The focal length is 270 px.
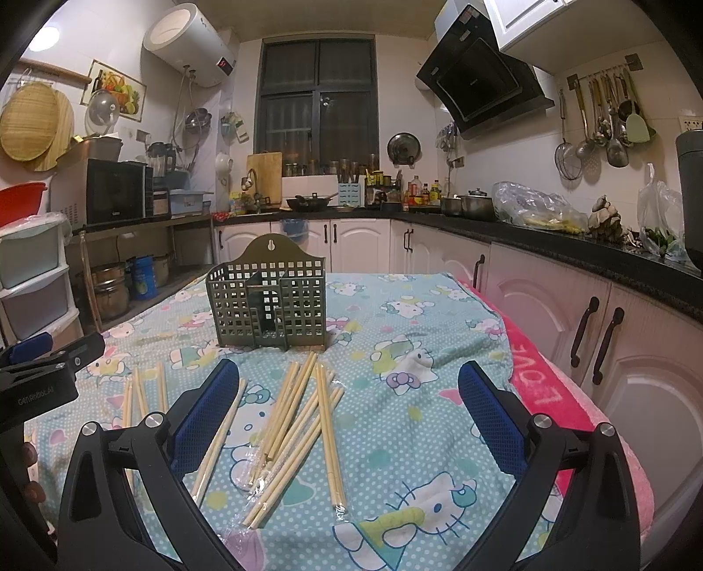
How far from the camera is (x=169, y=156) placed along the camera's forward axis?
1107 mm

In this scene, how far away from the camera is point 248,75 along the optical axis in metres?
1.855

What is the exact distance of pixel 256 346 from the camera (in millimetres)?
385

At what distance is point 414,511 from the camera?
5.53 inches

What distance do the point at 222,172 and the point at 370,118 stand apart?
4.601 feet

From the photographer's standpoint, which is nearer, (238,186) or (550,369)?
(550,369)

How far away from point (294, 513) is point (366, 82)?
2876 mm

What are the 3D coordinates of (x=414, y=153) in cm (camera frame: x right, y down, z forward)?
(57.6, -119.0, 212.2)

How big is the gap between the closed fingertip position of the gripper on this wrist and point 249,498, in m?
0.148

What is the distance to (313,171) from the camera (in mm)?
2226

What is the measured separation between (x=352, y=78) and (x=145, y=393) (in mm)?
2824

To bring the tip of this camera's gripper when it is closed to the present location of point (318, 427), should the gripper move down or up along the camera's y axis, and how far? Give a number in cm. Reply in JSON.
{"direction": "down", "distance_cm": 9.6}

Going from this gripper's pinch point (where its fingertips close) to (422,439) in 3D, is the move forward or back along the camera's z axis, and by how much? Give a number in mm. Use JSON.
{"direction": "forward", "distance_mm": 85}

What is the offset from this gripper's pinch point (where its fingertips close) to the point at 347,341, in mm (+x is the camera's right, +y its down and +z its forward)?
(-3, 43, 269)

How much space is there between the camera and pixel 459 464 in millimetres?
178

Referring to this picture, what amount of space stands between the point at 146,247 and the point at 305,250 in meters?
1.124

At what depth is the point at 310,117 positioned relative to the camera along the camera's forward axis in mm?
2171

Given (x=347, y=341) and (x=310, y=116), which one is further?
(x=310, y=116)

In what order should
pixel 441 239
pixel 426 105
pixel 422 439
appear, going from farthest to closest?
pixel 426 105 → pixel 441 239 → pixel 422 439

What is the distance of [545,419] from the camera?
0.059 m

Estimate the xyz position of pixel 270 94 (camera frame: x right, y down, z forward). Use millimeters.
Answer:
(-772, -1904, 2060)

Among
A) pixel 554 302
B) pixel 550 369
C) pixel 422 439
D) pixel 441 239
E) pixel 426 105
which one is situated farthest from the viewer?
pixel 426 105

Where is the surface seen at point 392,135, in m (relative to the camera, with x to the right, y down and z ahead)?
(0.383, -1.372, 2.110)

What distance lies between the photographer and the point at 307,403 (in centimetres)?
26.8

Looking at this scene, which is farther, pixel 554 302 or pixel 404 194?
pixel 404 194

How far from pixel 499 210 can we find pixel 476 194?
640 mm

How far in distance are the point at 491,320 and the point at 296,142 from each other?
7.919 ft
